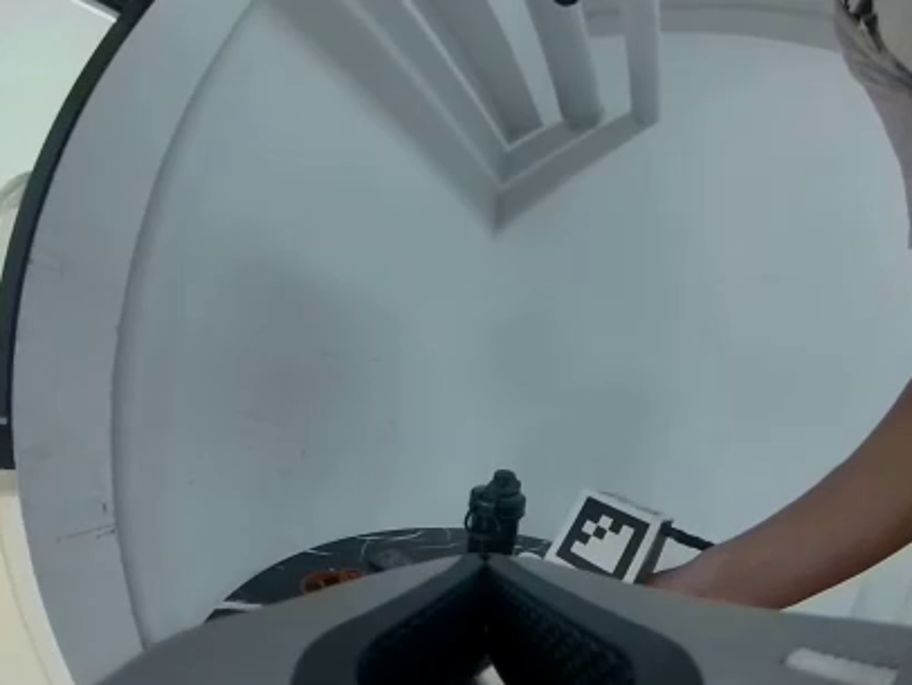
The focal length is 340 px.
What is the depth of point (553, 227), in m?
1.047
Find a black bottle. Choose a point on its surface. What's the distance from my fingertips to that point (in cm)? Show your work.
Where the fingertips would meet: pixel (505, 544), depth ≈ 11.0 cm
Black bottle: pixel (497, 510), depth ≈ 47.5 cm
Ahead = object depth - fingertip depth = 47.5 - 11.0 = 36.5 cm
Right of the fingertips ≈ 1.4 cm
Down from the fingertips ≈ 12.3 cm
Straight-line distance = sqrt(ahead^2 + right^2 + down^2) = sqrt(36.5^2 + 1.4^2 + 12.3^2) = 38.5 cm
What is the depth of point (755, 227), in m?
0.773
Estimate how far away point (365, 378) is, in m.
0.664
